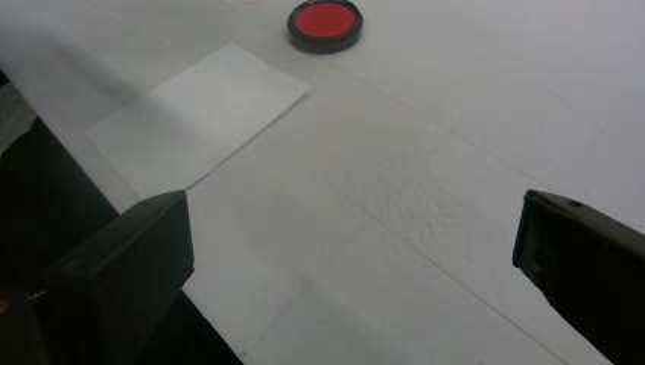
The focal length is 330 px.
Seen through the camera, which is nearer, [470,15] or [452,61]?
[452,61]

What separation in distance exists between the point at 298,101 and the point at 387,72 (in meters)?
0.08

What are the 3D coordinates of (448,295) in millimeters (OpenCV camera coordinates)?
(69, 63, 181)

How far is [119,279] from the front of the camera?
6.1 cm

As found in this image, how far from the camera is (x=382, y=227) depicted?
0.20 m

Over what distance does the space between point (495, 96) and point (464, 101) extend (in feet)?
0.08

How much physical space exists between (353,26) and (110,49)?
0.745 feet

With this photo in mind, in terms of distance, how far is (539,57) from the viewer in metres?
0.28

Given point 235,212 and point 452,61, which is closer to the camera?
point 235,212

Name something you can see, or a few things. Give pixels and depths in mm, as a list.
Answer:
- sheet (200,114): 259 mm

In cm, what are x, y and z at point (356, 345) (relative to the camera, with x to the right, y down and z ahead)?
(1.8, 8.5, 16.9)

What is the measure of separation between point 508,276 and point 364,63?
196mm

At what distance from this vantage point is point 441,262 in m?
0.19

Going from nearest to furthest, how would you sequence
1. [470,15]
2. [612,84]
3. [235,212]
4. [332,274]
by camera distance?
[332,274]
[235,212]
[612,84]
[470,15]

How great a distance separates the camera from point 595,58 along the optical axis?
27.7 centimetres

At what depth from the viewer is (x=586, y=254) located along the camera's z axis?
70 mm

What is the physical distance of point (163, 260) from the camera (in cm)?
7.6

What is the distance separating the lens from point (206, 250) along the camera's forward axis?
0.20 metres
